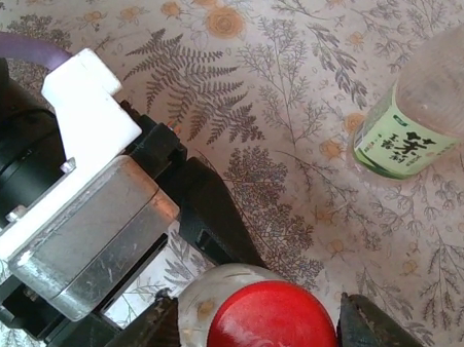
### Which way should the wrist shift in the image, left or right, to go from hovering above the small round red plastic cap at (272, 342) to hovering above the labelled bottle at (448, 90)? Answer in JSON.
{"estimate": "right"}

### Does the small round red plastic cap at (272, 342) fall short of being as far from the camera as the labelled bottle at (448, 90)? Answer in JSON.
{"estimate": "yes"}

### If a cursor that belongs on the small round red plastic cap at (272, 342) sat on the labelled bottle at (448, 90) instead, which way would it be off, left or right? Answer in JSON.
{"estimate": "right"}

